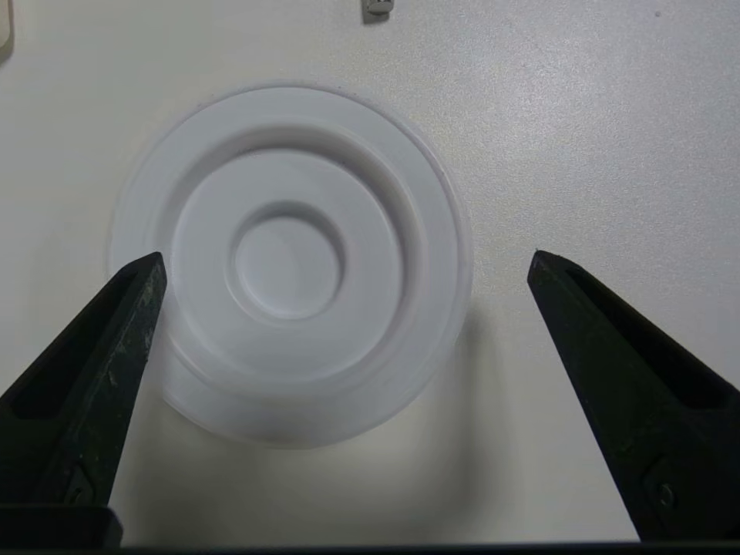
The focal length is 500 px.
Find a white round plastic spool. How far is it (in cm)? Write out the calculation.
Pixel: (288, 197)
Edge pixels: (231, 95), (357, 434)
Size in pixels = √((357 − 231)² + (434 − 95)²) = 362 px
Real size ≈ 10.0 cm
Distance = focal length × real size / size in pixels = 500 × 10.0 / 362 = 13.8 cm
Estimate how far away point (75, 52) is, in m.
0.18
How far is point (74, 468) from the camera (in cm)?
7.2
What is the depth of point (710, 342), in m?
0.15
